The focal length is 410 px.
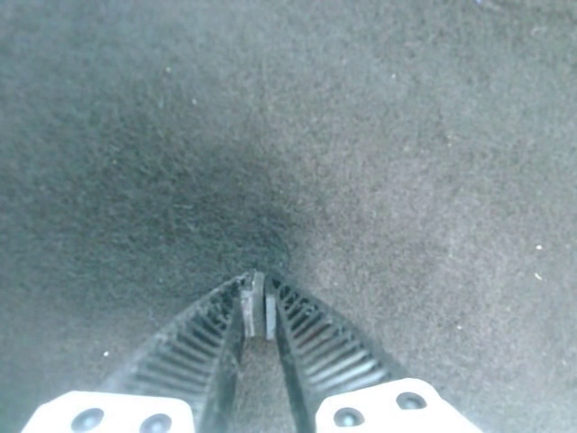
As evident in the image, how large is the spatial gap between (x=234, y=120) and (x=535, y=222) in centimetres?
9.1

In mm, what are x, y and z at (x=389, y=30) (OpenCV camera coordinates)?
(23, -47, 102)

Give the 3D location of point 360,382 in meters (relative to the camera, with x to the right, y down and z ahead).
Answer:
(0.015, 0.039, 0.096)

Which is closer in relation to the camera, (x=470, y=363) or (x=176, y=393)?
(x=176, y=393)

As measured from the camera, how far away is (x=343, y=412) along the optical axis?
0.084m

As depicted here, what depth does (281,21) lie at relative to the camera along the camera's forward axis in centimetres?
9.9

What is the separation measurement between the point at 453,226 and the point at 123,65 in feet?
0.348

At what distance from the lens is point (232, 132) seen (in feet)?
0.410

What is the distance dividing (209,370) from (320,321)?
33mm

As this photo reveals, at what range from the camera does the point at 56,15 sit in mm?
113

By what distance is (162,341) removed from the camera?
10.6 cm

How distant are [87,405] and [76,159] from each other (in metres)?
0.074

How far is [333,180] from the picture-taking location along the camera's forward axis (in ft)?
0.424

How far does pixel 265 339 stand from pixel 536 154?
100mm

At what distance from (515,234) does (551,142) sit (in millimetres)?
26

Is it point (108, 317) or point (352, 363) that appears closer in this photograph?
point (352, 363)

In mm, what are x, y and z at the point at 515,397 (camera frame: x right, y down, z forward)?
(66, 55, 125)

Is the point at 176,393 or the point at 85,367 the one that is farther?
the point at 85,367

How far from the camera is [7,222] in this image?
130 millimetres

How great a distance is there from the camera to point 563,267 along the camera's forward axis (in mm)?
116

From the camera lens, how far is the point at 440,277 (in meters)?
0.127
